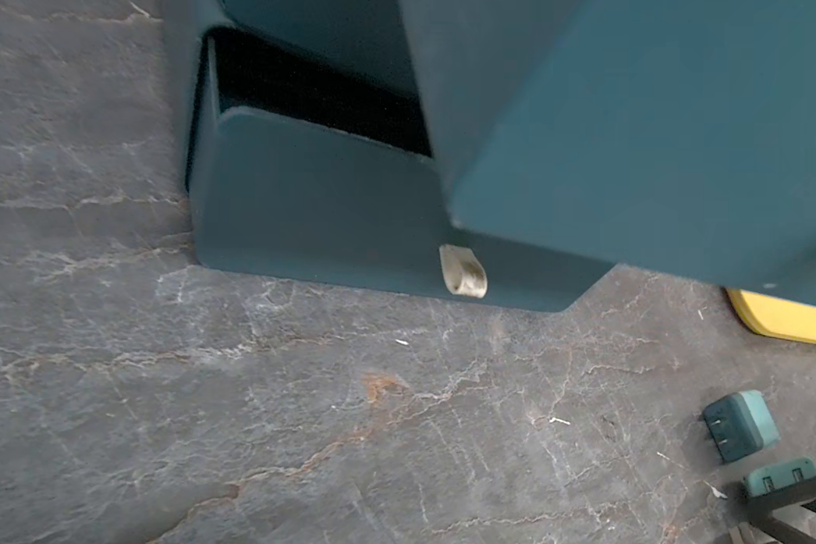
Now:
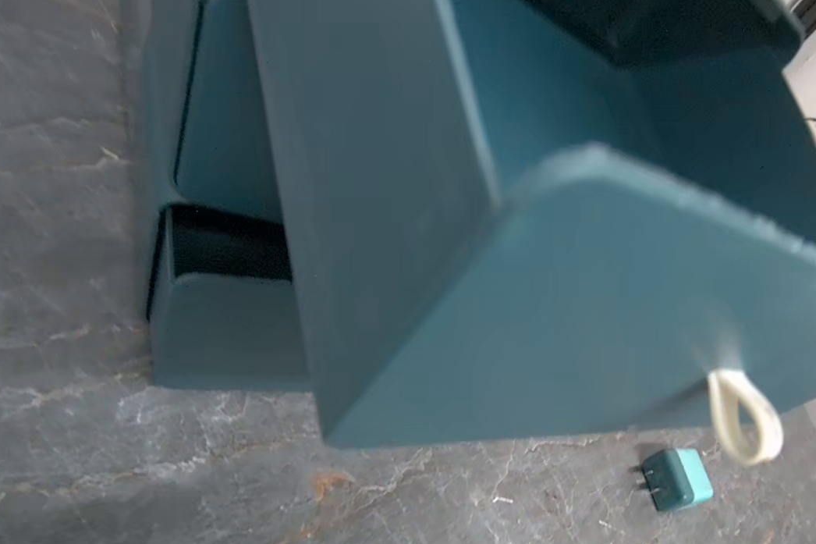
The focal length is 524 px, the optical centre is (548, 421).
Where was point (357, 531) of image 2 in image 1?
[412, 439]
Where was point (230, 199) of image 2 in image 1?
[282, 26]
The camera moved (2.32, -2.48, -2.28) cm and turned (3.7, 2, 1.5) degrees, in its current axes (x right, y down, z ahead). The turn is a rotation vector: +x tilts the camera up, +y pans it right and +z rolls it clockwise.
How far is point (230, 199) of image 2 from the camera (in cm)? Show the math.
Match in image 1: (282, 26)
Lens distortion: small, but non-square pixels can throw off triangulation
Depth by eye ≈ 18.0 cm
